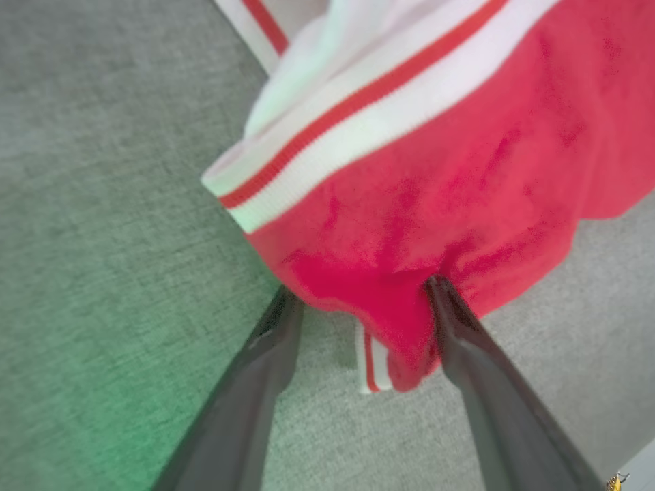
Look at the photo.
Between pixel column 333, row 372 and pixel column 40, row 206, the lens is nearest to pixel column 40, row 206.
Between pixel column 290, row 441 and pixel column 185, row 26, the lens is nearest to pixel column 185, row 26.
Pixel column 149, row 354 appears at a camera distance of 10 cm.
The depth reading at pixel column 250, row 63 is 9 cm.
